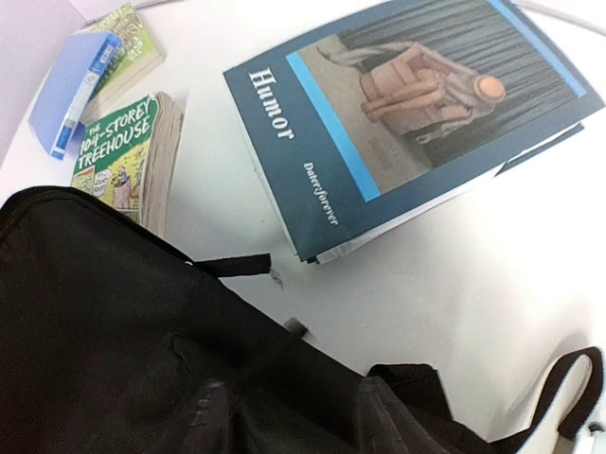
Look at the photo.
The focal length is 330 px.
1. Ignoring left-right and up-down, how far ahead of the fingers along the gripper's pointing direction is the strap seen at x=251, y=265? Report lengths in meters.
0.073 m
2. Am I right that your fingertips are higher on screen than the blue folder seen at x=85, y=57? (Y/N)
N
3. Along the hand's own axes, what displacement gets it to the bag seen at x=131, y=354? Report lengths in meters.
0.088 m left, then 0.036 m down, then 0.041 m forward
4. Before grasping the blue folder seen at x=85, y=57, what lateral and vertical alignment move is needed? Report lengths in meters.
0.260 m left, then 0.139 m up
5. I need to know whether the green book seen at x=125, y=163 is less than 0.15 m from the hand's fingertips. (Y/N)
N
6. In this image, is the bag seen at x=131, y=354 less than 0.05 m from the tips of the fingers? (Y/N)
N
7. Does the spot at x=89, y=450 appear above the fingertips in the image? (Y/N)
N
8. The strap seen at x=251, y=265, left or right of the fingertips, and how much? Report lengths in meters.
0.024 m left
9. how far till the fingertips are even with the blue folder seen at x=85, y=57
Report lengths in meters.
0.306 m
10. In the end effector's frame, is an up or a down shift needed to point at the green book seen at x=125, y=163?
up
